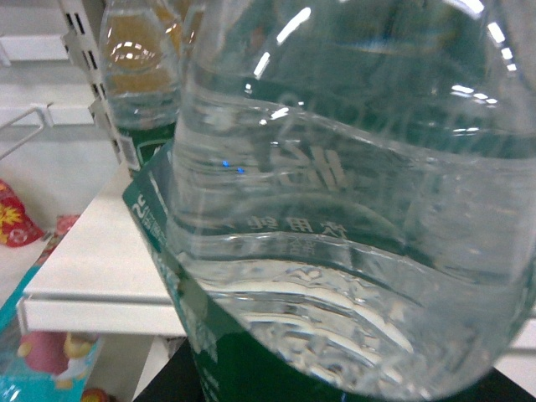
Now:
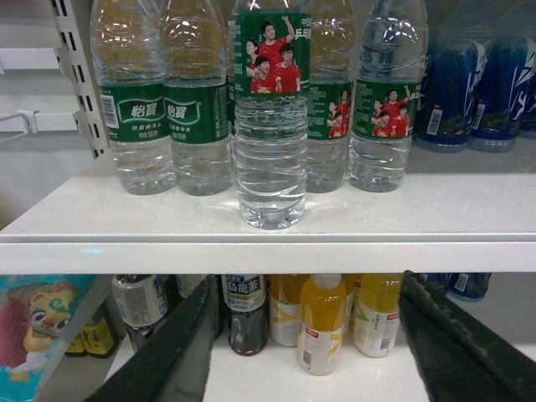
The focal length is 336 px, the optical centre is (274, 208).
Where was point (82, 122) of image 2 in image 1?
[98, 114]
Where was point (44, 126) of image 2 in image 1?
[60, 119]
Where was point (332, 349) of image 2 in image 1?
hidden
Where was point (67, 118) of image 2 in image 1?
[82, 112]
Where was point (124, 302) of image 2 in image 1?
hidden
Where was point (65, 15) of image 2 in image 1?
out of view
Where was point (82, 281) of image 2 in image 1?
hidden
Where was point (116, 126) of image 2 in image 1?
[137, 167]
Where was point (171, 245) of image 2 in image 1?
hidden
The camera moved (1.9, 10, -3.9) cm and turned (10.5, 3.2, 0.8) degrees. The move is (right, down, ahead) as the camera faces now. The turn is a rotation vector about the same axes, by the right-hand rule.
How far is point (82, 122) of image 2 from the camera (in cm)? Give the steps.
Same point in image 1: (98, 114)
Lens distortion: small
Corrected for the turn = (98, 114) rotated by (-10.5, -3.2, -0.8) degrees = (79, 179)
Disparity in y = 179 - 122 = 57 px
Pixels from centre = 179 - 208 = -29 px
Depth = (focal length * move down - pixels from centre * move ahead) / disparity = (336 * 10 - (-29) * (-3.9)) / 57 = (3360 - 113.1) / 57 = 3246.9 / 57 = 57.0 cm
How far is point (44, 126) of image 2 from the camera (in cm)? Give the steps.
Same point in image 1: (60, 119)
Lens distortion: small
Corrected for the turn = (60, 119) rotated by (-10.5, -3.2, -0.8) degrees = (39, 184)
Disparity in y = 184 - 126 = 58 px
Pixels from centre = 184 - 208 = -24 px
Depth = (focal length * move down - pixels from centre * move ahead) / disparity = (336 * 10 - (-24) * (-3.9)) / 58 = (3360 - 93.6) / 58 = 3266.4 / 58 = 56.3 cm
